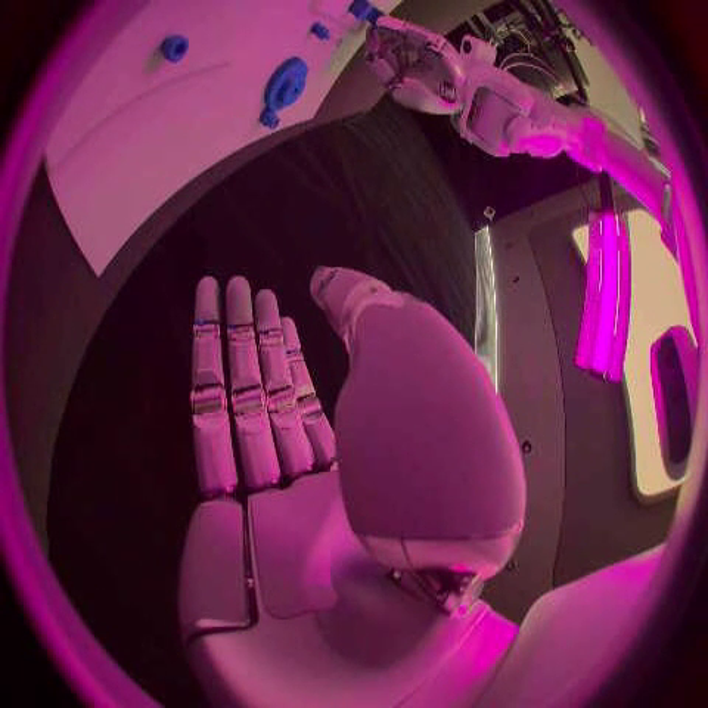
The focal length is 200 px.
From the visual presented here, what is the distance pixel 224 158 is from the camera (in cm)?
17.2
